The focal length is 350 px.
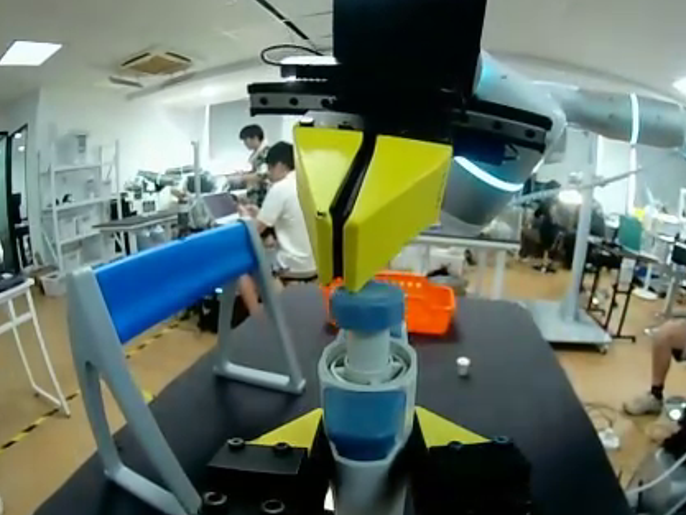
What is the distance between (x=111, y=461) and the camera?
0.293 metres

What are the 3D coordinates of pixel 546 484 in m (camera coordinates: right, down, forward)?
(0.243, 0.272, 0.302)

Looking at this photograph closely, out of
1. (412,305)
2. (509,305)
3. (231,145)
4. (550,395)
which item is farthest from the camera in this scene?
(231,145)

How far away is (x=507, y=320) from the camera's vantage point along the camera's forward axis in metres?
0.787

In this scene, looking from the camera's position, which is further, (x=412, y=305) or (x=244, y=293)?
(x=244, y=293)

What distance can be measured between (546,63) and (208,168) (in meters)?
5.749

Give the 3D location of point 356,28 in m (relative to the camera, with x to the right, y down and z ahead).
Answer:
(0.004, -0.106, 0.136)

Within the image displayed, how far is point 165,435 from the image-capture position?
0.400 m

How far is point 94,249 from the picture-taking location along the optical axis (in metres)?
3.810

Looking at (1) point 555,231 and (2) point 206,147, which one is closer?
(1) point 555,231

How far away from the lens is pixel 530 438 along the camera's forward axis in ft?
1.273

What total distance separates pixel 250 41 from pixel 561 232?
176.50 inches

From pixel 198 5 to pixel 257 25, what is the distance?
73.7cm

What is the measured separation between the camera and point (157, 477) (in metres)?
0.320

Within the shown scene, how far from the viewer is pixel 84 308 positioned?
21.8 centimetres

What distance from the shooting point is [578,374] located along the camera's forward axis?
68.33 inches

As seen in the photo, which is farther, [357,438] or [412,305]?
[412,305]

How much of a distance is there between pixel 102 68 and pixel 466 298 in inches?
179.36

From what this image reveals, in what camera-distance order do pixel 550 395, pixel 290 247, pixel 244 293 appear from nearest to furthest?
1. pixel 550 395
2. pixel 290 247
3. pixel 244 293

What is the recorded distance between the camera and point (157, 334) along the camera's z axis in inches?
90.34

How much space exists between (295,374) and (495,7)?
314.5 centimetres

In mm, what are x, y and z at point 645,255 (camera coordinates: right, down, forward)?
(2216, -57, 1863)

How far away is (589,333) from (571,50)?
288.0cm
